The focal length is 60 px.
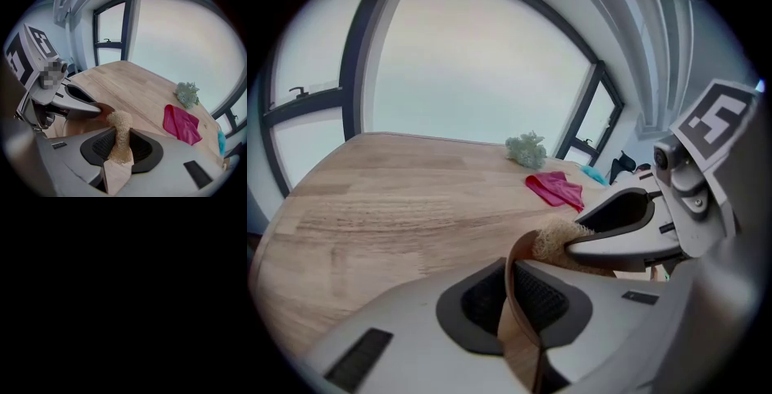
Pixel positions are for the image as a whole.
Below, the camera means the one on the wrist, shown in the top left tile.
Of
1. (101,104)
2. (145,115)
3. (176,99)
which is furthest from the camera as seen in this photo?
(176,99)

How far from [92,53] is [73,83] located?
1.546m

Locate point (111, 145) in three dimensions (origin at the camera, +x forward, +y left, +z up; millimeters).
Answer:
(83, 21, -83)

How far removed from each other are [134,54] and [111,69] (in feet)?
2.045

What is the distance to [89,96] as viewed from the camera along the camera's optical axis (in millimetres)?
123

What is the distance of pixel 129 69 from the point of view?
1.287ft

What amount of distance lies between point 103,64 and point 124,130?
1.635 ft

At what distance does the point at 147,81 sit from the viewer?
30.2cm

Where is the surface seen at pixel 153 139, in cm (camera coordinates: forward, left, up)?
(5.8, -3.7, -5.1)

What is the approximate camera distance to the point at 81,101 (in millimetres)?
90

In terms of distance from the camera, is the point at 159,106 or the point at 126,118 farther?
the point at 159,106

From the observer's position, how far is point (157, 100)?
8.39 inches

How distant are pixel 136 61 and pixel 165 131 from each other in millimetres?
915

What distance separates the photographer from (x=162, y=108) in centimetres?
19.1

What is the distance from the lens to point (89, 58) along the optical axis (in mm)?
1112

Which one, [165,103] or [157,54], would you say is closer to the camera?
[165,103]

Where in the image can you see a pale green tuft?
(187, 94)

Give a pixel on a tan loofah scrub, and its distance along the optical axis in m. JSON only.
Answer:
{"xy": [119, 122], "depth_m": 0.102}

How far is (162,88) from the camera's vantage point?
10.82 inches
